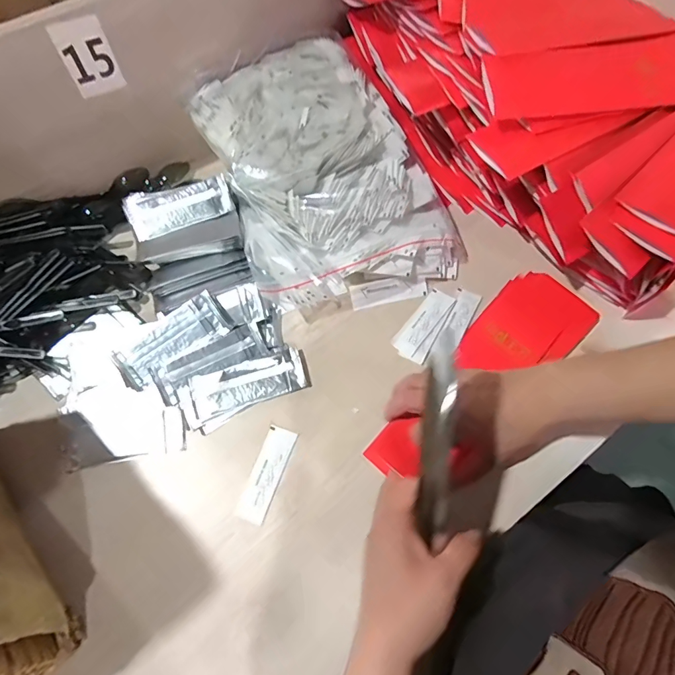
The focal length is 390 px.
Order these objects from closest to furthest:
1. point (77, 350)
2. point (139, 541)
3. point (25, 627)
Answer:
point (25, 627)
point (139, 541)
point (77, 350)

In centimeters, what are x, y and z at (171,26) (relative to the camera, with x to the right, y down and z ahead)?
(-25.8, -48.3, 61.3)

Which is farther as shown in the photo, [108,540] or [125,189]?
[125,189]

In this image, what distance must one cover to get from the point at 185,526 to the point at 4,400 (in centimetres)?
25.7

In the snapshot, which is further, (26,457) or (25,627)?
(26,457)

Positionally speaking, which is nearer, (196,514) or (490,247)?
(196,514)

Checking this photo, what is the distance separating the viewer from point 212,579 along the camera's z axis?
0.367m

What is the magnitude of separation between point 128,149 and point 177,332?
0.277 m

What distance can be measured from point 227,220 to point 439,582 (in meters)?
0.431

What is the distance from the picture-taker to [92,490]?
40.2 cm

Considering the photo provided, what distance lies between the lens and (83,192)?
0.515 m

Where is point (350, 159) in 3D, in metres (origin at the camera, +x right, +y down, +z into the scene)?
(0.015, -0.212, 0.470)

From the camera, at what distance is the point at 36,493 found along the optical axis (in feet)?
1.300

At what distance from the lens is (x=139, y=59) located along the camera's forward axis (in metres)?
0.608

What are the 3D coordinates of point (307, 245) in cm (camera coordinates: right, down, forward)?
(-3.6, -10.8, 46.5)

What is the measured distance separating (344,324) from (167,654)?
1.160 ft

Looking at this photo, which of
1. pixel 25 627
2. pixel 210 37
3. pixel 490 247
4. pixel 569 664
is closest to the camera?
pixel 569 664

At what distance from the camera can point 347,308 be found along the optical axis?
0.475 meters

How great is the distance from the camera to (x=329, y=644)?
33.2 centimetres

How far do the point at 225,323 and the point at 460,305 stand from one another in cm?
27.5

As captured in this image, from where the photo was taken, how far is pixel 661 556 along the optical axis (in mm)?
218

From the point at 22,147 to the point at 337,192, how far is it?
1.222ft

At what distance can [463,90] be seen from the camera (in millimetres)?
457
